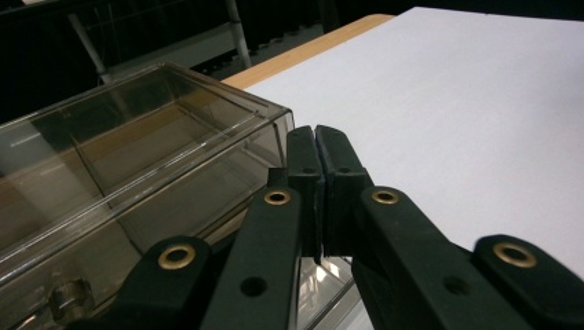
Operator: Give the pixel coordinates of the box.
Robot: (123, 158)
